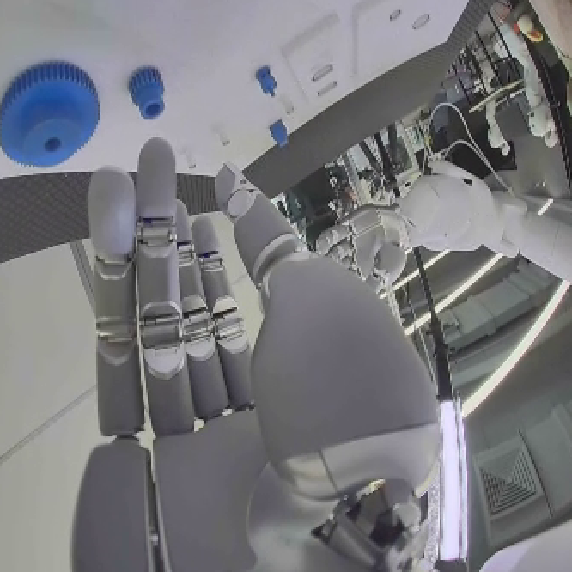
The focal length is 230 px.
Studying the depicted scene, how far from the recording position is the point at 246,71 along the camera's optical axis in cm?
16.0

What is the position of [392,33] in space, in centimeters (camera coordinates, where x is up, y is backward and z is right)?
(20.8, -17.2, 11.6)

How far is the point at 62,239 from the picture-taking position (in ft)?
0.69

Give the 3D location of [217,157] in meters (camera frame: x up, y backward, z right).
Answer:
(0.137, -0.281, -0.090)

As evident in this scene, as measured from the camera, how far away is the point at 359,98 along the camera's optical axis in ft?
1.10

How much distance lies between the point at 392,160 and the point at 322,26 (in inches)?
28.53

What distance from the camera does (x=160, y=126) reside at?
0.16 metres

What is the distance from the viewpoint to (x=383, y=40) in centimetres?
18.1

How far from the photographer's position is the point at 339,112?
13.88 inches

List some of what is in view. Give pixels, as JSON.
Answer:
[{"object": "gear", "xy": [47, 112]}]

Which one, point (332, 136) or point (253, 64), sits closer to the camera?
point (253, 64)

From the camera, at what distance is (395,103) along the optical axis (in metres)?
0.43

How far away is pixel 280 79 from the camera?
19.5 centimetres

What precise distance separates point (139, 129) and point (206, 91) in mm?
61

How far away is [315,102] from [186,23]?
0.21 meters

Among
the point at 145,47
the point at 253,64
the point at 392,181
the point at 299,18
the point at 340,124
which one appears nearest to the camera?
the point at 145,47

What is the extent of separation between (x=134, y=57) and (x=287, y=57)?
126 millimetres

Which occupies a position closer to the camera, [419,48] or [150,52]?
[150,52]
